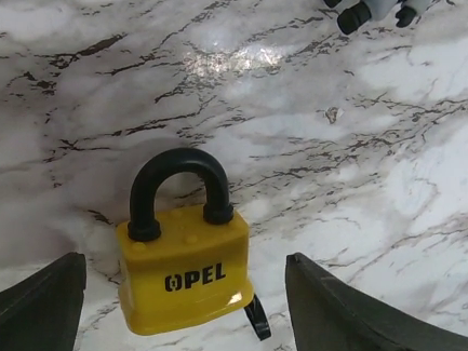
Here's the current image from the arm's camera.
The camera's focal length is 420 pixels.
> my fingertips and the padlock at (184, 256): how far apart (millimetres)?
12
